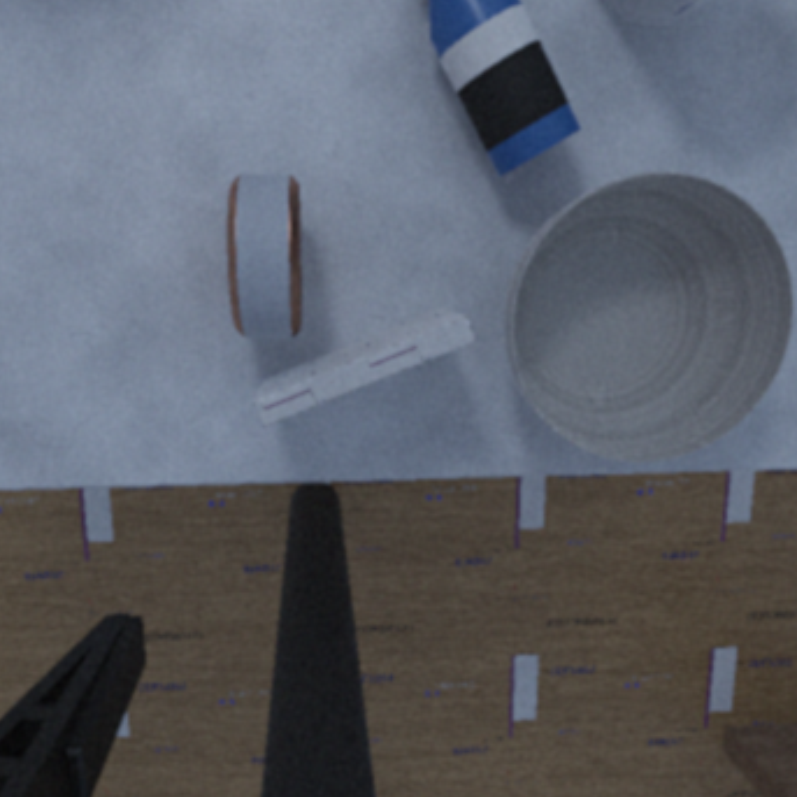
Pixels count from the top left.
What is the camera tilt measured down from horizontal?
About 79°
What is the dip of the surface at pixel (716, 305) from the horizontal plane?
About 58°
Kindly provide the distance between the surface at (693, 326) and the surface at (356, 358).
About 219 millimeters
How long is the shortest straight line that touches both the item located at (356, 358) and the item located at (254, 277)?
About 19 millimeters
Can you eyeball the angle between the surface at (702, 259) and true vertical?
About 32°
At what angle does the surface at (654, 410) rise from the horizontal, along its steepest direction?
About 59°
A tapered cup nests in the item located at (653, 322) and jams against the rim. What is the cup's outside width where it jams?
About 147 millimeters
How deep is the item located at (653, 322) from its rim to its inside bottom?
About 73 millimeters
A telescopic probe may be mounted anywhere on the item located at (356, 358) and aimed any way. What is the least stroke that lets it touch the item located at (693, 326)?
About 20 millimeters
